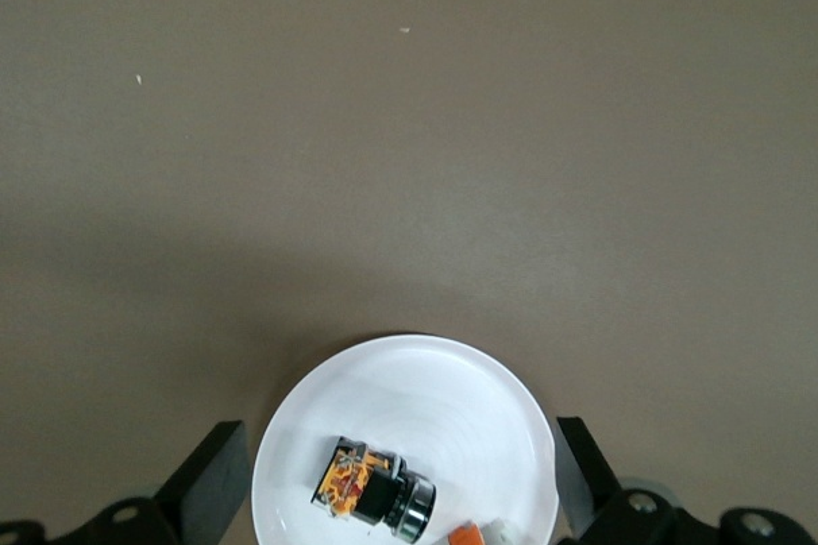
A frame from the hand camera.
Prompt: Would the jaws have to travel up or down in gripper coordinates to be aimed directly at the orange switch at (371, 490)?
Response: down

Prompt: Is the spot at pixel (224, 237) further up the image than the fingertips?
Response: yes

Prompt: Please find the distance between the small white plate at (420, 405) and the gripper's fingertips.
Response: approx. 170 mm

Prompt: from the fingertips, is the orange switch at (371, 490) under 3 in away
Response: no

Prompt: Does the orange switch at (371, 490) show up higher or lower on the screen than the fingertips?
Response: lower

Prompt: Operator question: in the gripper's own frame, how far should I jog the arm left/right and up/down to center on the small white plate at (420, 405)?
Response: 3 mm to the right; 64 mm down

